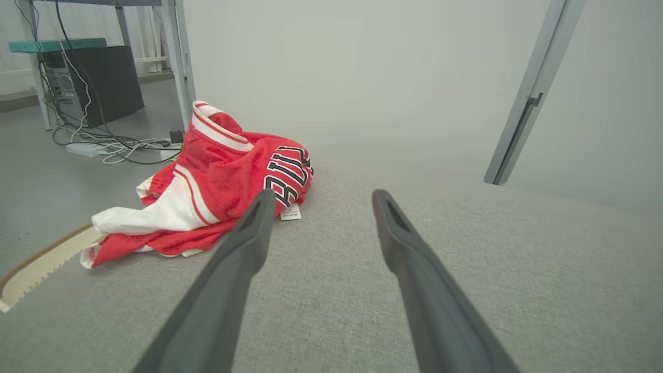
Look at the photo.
camera range gap the spot at pixel (129,58) over the spot at pixel (530,99) = 829 mm
depth at the spot at pixel (65,317) = 209 mm
the garment at pixel (217,182) depth = 275 mm
the spot at pixel (115,181) camera depth = 1203 mm
straight-line distance the spot at pixel (467,215) to the garment at pixel (217,182) = 326 mm
the spot at pixel (543,95) distance from lens = 617 mm
